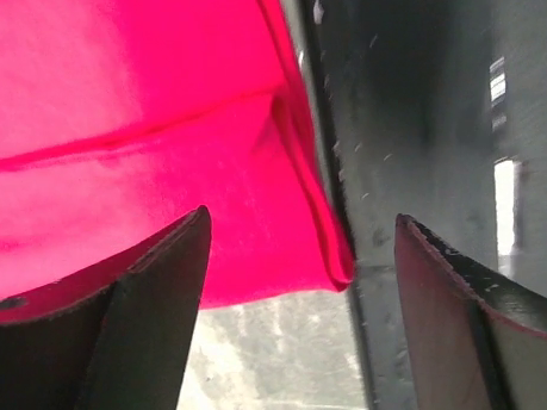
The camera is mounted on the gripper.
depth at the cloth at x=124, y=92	191 mm
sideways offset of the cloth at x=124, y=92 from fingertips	left by 75 mm
